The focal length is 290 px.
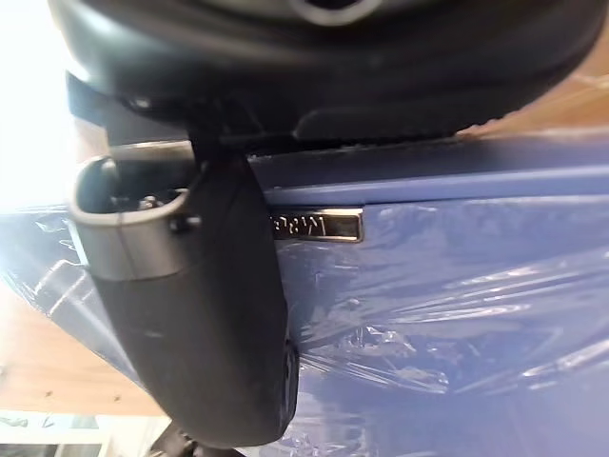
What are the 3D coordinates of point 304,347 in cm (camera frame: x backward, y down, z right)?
(-10.8, 4.3, -0.2)

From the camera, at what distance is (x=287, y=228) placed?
0.253 ft

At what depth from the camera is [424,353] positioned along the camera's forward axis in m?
0.096

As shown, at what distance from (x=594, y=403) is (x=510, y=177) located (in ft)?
0.295

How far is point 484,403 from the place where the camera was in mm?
113

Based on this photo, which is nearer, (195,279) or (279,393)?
(195,279)

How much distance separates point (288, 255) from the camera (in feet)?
0.264

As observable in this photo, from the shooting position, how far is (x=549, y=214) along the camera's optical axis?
0.222 feet

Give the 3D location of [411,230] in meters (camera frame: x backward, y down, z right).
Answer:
(-0.068, 0.000, 0.024)

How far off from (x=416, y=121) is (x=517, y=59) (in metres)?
0.019

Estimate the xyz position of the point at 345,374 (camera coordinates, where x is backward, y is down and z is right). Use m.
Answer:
(-0.129, 0.064, 0.016)

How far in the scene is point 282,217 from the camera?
0.077m

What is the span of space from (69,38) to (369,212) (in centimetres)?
7.1

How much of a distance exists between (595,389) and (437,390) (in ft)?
0.164

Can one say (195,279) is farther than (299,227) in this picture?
No

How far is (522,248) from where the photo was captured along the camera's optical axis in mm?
67

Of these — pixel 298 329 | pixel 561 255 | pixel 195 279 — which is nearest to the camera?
pixel 195 279

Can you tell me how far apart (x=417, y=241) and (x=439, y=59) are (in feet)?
0.122

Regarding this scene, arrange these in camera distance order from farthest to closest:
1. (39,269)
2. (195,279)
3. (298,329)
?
(39,269)
(298,329)
(195,279)

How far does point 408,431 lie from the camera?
0.447ft

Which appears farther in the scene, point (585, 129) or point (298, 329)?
point (298, 329)

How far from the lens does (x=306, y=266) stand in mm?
81

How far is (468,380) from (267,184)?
0.103 metres
